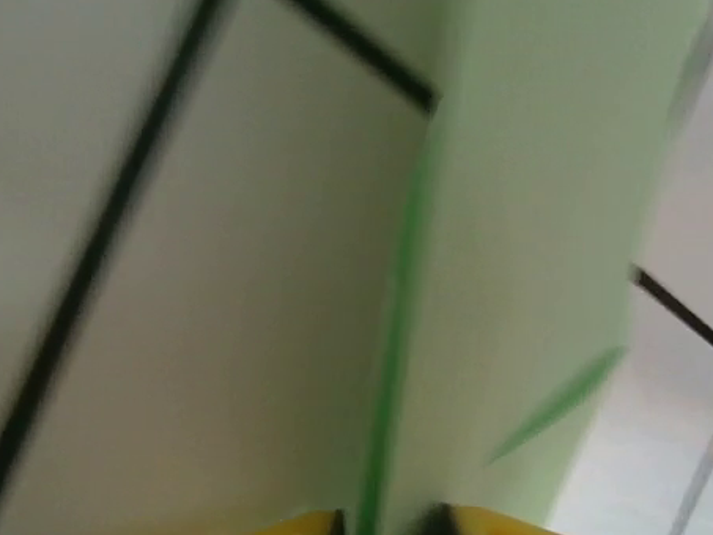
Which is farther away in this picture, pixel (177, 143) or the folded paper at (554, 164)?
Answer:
folded paper at (554, 164)
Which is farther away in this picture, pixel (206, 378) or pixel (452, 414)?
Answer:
pixel (452, 414)
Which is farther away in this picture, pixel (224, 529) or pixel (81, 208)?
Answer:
pixel (224, 529)
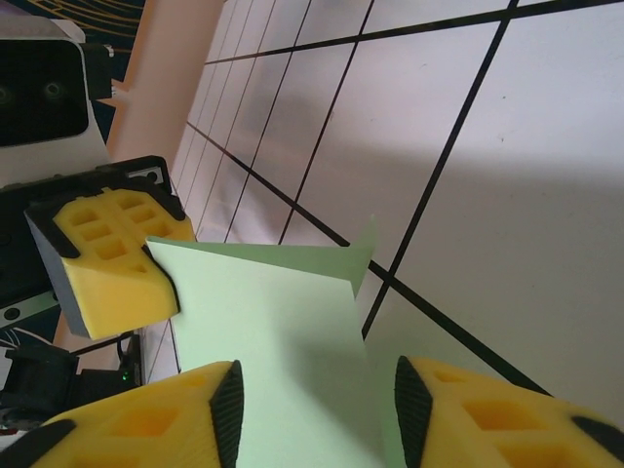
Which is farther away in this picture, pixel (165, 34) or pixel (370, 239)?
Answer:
pixel (165, 34)
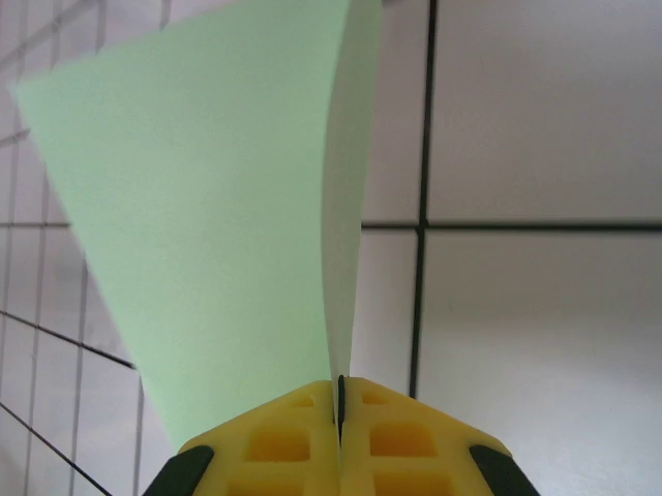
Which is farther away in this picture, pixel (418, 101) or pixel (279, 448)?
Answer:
pixel (418, 101)
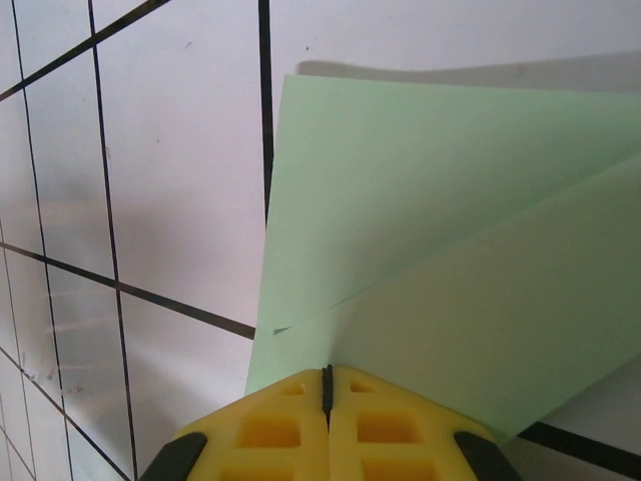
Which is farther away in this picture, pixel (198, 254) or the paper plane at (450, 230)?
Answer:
pixel (198, 254)
